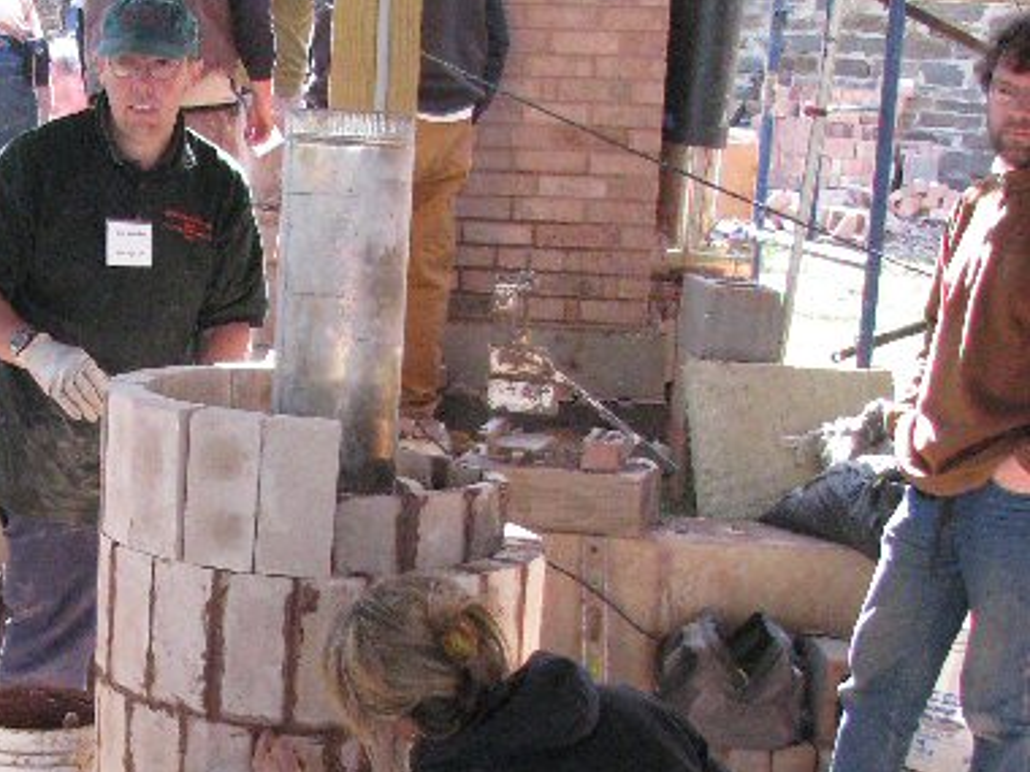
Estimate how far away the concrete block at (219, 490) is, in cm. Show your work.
Edges: (227, 408), (216, 568)
Physical size ≈ 30.9 cm
Size in the image = √((227 − 216)² + (568 − 408)²) = 160 px
Focal length ≈ 2130 px
Distance from the camera = focal length × physical size / size in the image = 2130 × 30.9 / 160 = 411.4 cm
